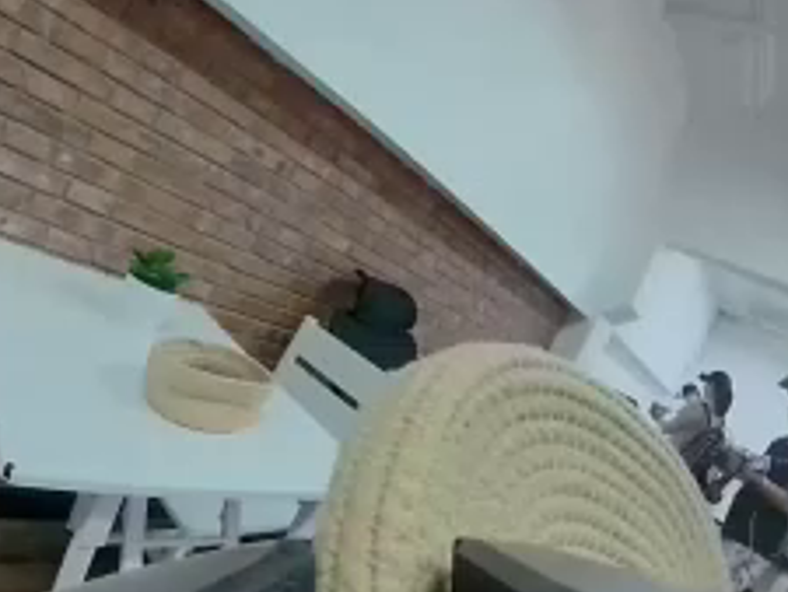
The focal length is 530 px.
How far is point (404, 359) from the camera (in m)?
1.871
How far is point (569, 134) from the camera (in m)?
2.247
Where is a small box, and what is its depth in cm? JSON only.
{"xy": [204, 390], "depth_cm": 72.7}
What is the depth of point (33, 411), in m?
0.548
